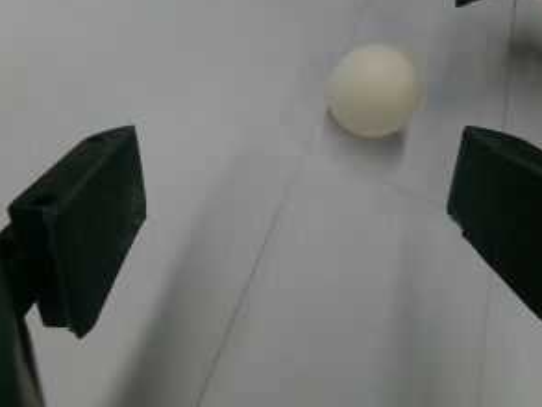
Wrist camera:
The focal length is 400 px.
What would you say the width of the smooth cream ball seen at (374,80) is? 1.5 in.
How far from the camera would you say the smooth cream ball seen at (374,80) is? 6.3 in.
